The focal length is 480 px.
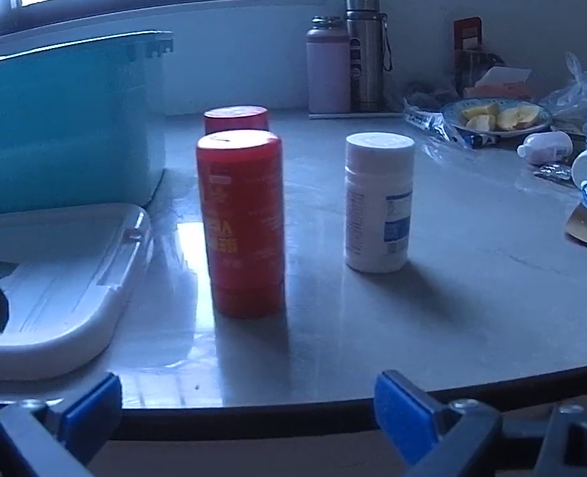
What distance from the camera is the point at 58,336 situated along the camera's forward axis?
24.4 cm

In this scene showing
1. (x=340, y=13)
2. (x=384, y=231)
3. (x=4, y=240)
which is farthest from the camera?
(x=340, y=13)

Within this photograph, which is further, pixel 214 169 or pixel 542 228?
pixel 542 228

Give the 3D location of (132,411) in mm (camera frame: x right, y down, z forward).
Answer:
(-80, 86, 223)

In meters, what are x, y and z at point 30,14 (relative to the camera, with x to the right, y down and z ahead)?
(-0.631, -0.563, 0.975)

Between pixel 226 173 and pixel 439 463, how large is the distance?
212 mm

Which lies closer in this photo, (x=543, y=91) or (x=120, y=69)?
(x=120, y=69)

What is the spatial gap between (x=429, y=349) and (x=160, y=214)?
11.79 inches

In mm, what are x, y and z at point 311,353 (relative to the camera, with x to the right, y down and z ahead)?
(10, 64, 268)

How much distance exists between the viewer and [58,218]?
42.1cm

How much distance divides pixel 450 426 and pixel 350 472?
16.8 cm

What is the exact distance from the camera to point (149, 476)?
22.3cm

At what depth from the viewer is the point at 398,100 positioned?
93.8 centimetres

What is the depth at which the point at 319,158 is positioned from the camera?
0.633 m

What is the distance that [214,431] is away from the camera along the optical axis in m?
0.224

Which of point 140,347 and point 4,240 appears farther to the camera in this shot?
point 4,240

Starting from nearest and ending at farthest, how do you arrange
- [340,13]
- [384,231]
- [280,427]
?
1. [280,427]
2. [384,231]
3. [340,13]

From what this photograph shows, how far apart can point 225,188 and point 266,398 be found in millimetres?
114

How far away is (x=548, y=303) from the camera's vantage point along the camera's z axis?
12.02 inches

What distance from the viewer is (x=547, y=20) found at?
3.106 feet

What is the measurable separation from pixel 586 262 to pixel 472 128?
0.400 m

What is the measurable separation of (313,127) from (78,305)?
61.0 centimetres

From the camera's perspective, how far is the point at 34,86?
386 mm
